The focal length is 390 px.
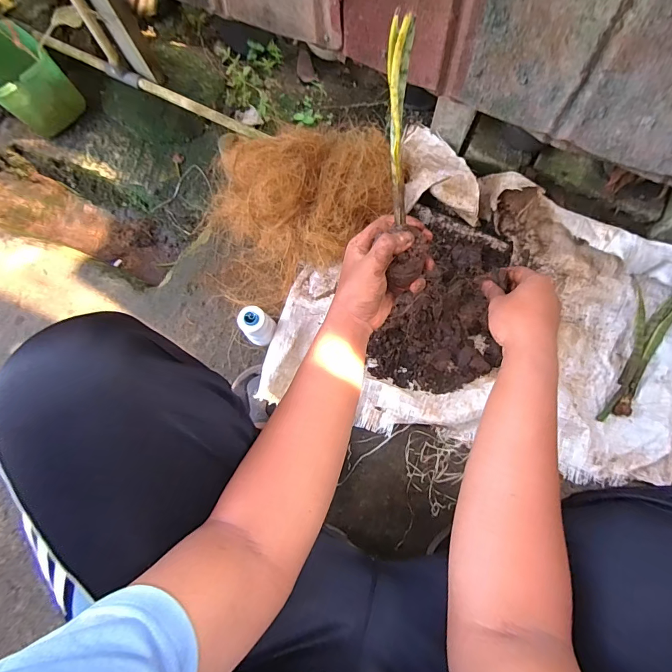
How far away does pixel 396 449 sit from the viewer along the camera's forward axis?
2.411ft

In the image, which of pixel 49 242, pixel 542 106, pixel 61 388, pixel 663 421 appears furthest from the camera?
pixel 49 242

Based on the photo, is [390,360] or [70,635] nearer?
[70,635]

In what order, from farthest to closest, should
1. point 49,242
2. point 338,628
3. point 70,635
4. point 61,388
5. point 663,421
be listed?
point 49,242
point 663,421
point 338,628
point 61,388
point 70,635

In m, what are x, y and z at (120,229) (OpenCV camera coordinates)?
(-0.532, -0.270, 1.013)

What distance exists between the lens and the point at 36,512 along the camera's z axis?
33.5 centimetres

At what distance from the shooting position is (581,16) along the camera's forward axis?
1.447 feet

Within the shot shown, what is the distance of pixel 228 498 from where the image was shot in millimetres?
376

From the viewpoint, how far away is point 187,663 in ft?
0.870

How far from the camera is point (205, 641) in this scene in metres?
0.290

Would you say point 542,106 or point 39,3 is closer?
point 542,106

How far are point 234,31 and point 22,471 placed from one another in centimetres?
103.3

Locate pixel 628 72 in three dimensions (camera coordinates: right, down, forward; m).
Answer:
(0.386, -0.347, 0.468)

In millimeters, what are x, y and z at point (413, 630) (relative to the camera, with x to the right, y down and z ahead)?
(76, 281, 379)

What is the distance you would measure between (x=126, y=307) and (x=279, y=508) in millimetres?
642

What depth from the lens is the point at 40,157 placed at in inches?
37.22

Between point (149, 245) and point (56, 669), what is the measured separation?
92.0 centimetres

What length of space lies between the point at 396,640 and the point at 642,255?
80.4 centimetres

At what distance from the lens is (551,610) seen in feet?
0.983

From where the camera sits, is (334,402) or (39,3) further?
(39,3)

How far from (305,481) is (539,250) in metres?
0.692

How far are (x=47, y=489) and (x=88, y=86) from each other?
3.079ft

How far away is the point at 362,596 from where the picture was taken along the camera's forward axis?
0.408m
